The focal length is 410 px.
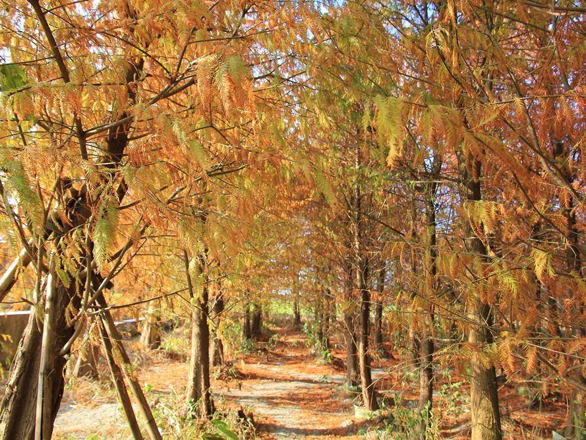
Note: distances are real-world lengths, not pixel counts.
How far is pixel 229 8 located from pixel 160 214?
1407mm

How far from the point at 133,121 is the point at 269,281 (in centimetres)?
553

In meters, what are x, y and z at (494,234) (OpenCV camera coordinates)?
(2.17, 0.16, 4.43)

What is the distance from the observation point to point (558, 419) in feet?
26.9

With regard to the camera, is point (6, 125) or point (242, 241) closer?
point (6, 125)

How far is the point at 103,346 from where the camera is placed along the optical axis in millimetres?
2499

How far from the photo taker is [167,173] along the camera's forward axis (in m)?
2.00

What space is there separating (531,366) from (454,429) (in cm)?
604

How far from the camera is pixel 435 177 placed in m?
5.14

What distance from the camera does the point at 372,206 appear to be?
320 inches

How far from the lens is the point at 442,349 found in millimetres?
2638

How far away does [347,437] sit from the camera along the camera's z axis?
284 inches

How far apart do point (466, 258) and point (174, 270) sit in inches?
177

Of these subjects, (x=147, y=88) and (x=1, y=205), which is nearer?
(x=1, y=205)

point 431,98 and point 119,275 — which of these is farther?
point 119,275

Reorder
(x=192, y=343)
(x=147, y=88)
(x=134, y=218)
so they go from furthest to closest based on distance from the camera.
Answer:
1. (x=192, y=343)
2. (x=134, y=218)
3. (x=147, y=88)

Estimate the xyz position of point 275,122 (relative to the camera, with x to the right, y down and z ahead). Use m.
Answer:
(-0.12, -0.65, 2.75)

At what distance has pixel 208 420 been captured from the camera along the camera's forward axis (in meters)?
5.54

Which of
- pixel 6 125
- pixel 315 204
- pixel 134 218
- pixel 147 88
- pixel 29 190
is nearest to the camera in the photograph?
pixel 29 190

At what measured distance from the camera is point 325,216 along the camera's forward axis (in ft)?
24.5

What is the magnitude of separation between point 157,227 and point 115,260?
3.85ft

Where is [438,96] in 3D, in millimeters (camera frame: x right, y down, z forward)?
(1040, -879, 2928)

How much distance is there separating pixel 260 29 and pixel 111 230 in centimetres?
195
